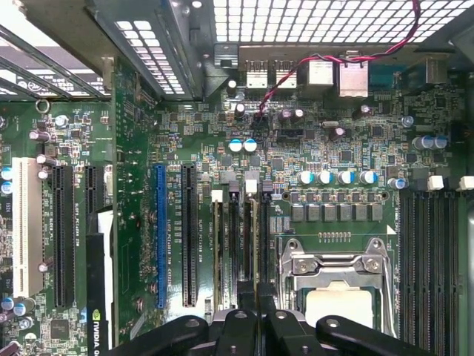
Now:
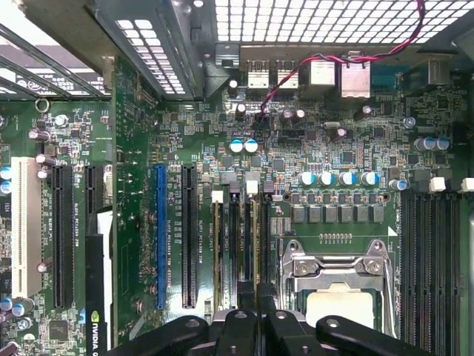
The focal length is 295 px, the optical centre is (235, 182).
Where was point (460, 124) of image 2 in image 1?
[458, 122]
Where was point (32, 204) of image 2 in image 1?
[33, 204]
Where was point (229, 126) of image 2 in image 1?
[228, 126]
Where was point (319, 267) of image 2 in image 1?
[318, 265]
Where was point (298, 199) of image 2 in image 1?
[297, 198]
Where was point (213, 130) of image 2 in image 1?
[212, 130]
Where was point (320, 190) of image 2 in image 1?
[319, 189]
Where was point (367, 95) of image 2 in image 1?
[365, 94]
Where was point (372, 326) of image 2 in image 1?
[371, 325]
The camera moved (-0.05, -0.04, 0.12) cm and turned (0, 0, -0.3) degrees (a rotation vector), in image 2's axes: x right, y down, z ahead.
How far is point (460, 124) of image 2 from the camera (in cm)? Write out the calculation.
Match in image 1: (458, 122)
Lens distortion: small
With the camera's turn undone = (458, 122) rotated by (0, 0, 0.3) degrees = (458, 123)
Shift in x = 458 - 460 = -2 px, too small to triangulate
Depth by eye ~ 19.5 cm
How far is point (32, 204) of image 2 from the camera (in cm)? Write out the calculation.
Match in image 1: (33, 204)
Lens distortion: small
With the camera's turn undone = (33, 204) rotated by (0, 0, 0.3) degrees = (33, 203)
Shift in x = 33 - 32 = 1 px, too small to triangulate
Depth by eye ~ 18.0 cm
